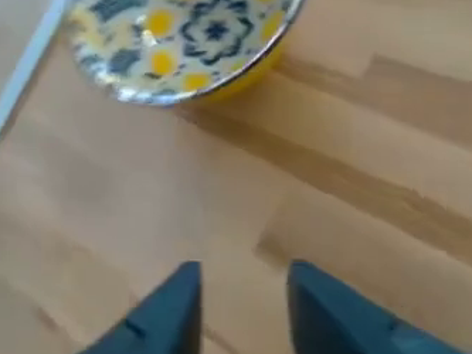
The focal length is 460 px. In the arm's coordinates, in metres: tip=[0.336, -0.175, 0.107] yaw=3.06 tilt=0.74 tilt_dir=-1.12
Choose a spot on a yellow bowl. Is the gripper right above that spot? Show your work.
Yellow bowl: pixel (186, 9)
Spot straight below the gripper: (334, 300)
Error right in the image ≈ -0.065 m
Error up in the image ≈ 0.157 m
Image right, in the arm's axes = (cos(yaw), sin(yaw)) = (cos(3.06), sin(3.06)) = (-0.997, 0.082)
Image up, in the arm's axes = (-sin(yaw), cos(yaw)) = (-0.082, -0.997)
Move = error right * image right + error up * image up = -0.065 * (-0.997, 0.082) + 0.157 * (-0.082, -0.997) = (0.052, -0.162) m
Target = tip + move = (0.336, -0.175) + (0.052, -0.162) = (0.388, -0.337) m
Length of the move = sqrt(0.052^2 + (-0.162)^2) = 0.170 m
Lined up (within 0.02 m)? 0.170 >= 0.02, so no
